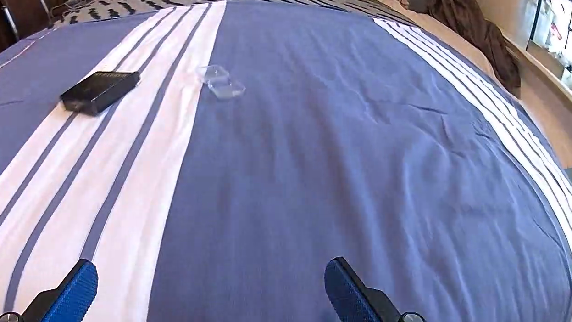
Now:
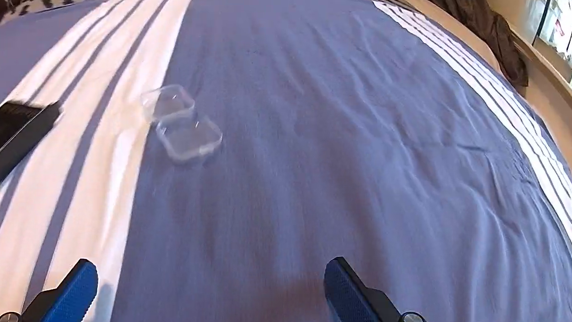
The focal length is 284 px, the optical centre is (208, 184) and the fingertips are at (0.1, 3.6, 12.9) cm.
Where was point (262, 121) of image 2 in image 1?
[270, 84]
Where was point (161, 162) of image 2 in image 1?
[210, 99]
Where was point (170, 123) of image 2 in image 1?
[215, 82]
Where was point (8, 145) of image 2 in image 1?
[108, 90]
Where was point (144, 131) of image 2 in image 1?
[199, 86]
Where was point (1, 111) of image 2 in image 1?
[95, 75]
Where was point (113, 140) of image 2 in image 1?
[180, 90]
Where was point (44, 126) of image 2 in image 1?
[130, 84]
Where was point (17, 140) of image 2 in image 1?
[114, 88]
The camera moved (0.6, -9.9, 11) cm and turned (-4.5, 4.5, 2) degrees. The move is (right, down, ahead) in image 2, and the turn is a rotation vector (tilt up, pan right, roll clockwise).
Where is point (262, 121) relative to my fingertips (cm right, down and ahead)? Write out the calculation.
Match in image 1: (270, 84)
Lens distortion: too large to triangulate
Depth by eye: about 19.2 cm
Right of the camera: about 3.8 cm
Down from the camera: about -4.4 cm
Offset = (right, down, depth) - fingertips = (3.8, -4.4, 19.2) - (0.1, 3.6, 12.9) = (3.7, -8.0, 6.3) cm
Between the fingers? no
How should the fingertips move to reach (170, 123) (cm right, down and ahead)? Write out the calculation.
Match in image 1: (215, 82)
Lens distortion: too large to triangulate
Depth by eye: about 19.5 cm
Right of the camera = (x - centre x) * depth / focal length = (170 - 208) * 19.5 / 284 = -2.6 cm
Down from the camera = (y - centre y) * depth / focal length = (123 - 184) * 19.5 / 284 = -4.2 cm
Offset = (right, down, depth) - fingertips = (-2.6, -4.2, 19.5) - (0.1, 3.6, 12.9) = (-2.7, -7.8, 6.6) cm
Between the fingers? no
